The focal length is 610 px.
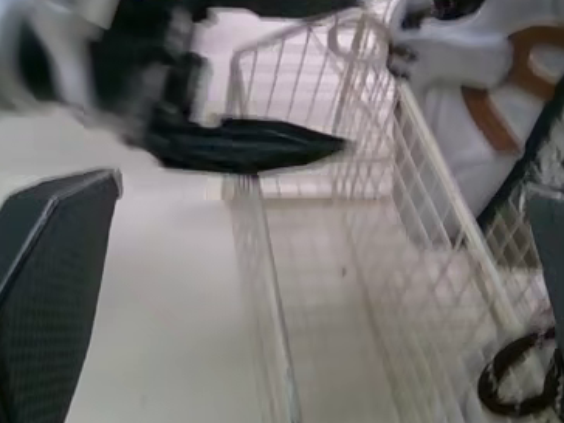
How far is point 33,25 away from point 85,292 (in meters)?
0.194

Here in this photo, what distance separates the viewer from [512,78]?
0.777ft

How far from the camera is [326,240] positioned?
354 millimetres

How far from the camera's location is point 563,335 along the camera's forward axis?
0.091 meters

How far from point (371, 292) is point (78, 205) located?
262 mm

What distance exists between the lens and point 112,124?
0.255 m

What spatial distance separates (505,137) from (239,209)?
168 millimetres

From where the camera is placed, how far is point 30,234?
7.1cm

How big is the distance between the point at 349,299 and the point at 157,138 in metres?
0.140

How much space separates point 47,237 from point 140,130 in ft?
0.600

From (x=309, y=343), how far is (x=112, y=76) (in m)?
0.160

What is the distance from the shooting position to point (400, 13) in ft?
0.840

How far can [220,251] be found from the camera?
13.58 inches

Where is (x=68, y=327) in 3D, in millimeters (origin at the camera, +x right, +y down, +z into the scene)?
(-28, 15, 79)

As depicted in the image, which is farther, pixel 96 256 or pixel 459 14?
pixel 459 14

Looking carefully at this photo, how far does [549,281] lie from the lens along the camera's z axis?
9.6 cm

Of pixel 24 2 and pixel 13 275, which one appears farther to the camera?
pixel 24 2

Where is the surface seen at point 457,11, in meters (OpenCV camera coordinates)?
(0.069, -0.079, 0.234)

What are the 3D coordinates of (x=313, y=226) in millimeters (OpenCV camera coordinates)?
(18, 9, 359)

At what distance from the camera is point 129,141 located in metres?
0.259

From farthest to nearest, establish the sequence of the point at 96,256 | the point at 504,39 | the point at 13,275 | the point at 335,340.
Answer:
1. the point at 335,340
2. the point at 504,39
3. the point at 96,256
4. the point at 13,275

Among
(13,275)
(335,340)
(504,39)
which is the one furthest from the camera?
(335,340)
